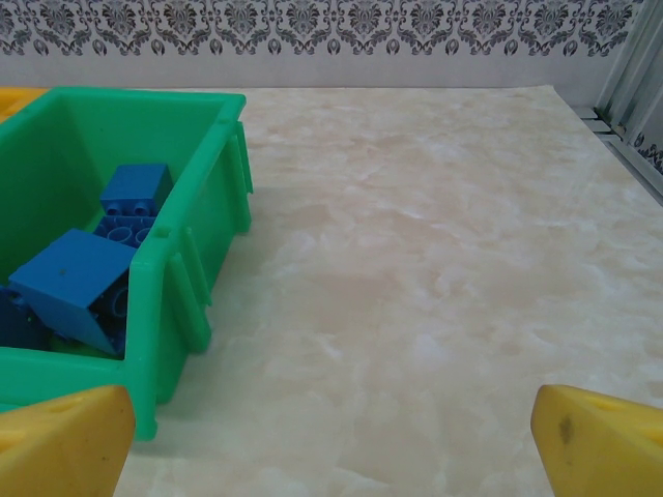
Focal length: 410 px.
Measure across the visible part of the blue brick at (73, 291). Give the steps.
Real span: about 4.6 cm
Endpoints: (59, 334), (93, 235)
Span in pixels = sqrt((93 - 59)^2 + (334 - 235)^2) = 105 px
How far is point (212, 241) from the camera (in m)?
0.221
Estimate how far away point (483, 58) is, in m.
0.416
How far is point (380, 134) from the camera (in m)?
0.365
